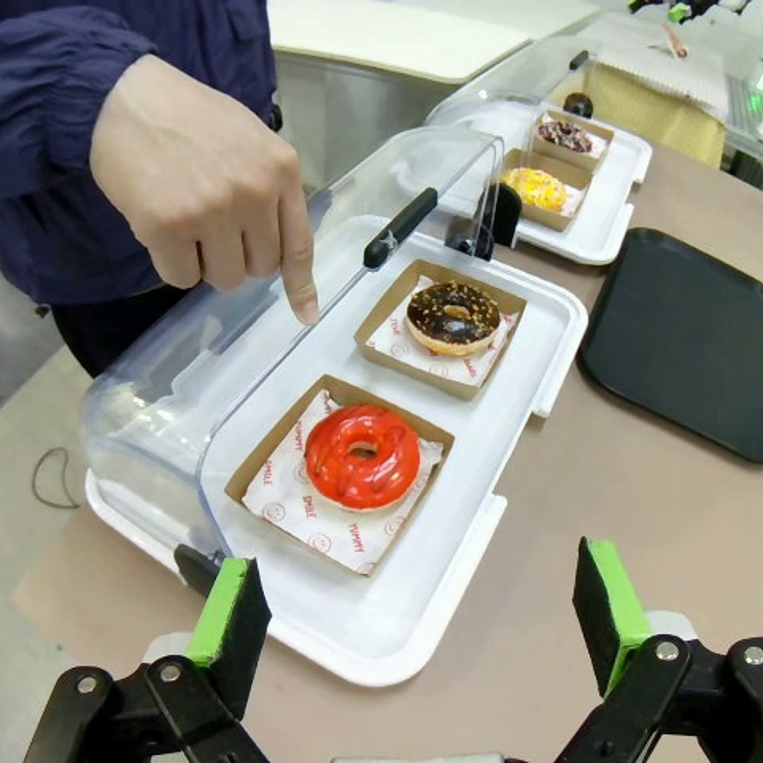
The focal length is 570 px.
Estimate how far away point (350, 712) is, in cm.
36.1
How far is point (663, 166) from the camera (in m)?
0.898
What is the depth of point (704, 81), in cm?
151.9
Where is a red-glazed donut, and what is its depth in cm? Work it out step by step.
Location: (360, 480)
Edges: (305, 457), (418, 457)
Apparent span = 418 - 305 = 113 px
True span ≈ 8.9 cm
Depth = focal length · true span / apparent span = 570 · 8.9 / 113 = 44.9 cm
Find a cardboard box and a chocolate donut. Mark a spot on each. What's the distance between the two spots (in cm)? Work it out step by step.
Cardboard box: pixel (511, 302), depth ≈ 59.0 cm
Chocolate donut: pixel (455, 318), depth ≈ 55.7 cm
Offset in the image plane ≈ 6.8 cm
Depth offset = 59.0 - 55.7 = 3.3 cm
Distance = √(offset in the image plane² + depth offset²) = √(6.8² + 3.3²) = 7.6 cm
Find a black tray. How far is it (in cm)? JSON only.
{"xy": [687, 334], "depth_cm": 61.8}
